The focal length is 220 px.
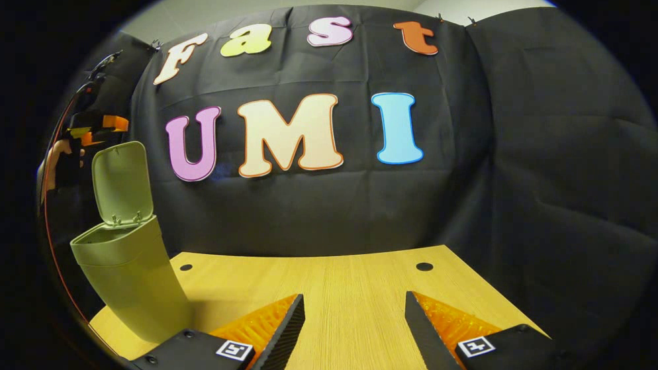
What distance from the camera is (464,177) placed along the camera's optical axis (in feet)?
2.33

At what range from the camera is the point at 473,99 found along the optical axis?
2.268ft

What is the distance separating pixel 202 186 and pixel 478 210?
1.12m

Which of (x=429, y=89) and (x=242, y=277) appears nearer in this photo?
(x=242, y=277)

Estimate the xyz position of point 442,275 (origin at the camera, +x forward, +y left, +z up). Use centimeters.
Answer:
(51.5, -33.8, -30.8)

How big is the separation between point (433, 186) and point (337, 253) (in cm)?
46.0

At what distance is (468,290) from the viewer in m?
0.41

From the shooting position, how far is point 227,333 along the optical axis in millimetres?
82

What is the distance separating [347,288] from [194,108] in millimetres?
955

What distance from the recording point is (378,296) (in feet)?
1.53

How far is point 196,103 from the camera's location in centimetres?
70.5

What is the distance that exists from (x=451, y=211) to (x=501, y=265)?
1.296ft

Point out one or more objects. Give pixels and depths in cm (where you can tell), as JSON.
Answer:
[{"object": "wooden table", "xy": [361, 282], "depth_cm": 54.4}, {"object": "pale green bin", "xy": [129, 282]}]

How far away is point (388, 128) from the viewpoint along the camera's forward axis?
0.72 m

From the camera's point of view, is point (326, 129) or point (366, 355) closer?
point (366, 355)

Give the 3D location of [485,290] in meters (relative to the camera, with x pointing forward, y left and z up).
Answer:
(0.385, -0.417, -0.319)

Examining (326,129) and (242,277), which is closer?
(242,277)

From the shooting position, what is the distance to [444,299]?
0.40 metres
